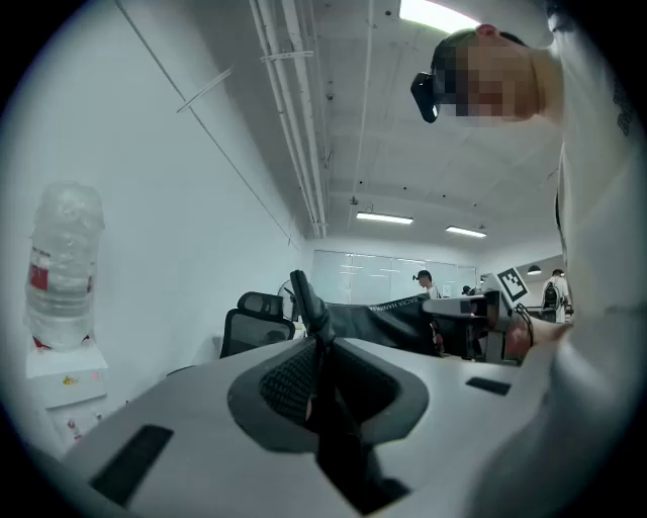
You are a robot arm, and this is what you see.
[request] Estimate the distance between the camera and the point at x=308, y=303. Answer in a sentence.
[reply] The estimated depth of the point at x=308, y=303 from the camera is 0.3 ft.
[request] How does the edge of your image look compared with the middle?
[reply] The corners are dark and the view is curved, as with a fisheye lens.
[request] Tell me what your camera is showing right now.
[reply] A fisheye view of a white-walled room shows a gripper in front, a person wearing a head-mounted device leaning in on the right, a large water bottle on the left, and a dark office chair and other people further back.
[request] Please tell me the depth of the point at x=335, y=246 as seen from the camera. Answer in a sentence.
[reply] Measured from the camera, the point at x=335, y=246 is 14.0 ft away.
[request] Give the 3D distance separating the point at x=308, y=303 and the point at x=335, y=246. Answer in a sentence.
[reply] The point at x=335, y=246 lies at a distance from the point at x=308, y=303 of about 13.8 ft.
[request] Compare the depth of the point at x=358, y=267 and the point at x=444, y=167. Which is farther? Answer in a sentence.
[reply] Of the point at x=358, y=267 and the point at x=444, y=167, the more remote from the camera is the point at x=358, y=267.
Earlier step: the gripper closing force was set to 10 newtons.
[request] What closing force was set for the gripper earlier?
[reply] It was set to 10 newtons.
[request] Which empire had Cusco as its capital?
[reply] The Inca Empire
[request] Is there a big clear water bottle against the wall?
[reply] Yes, there is.
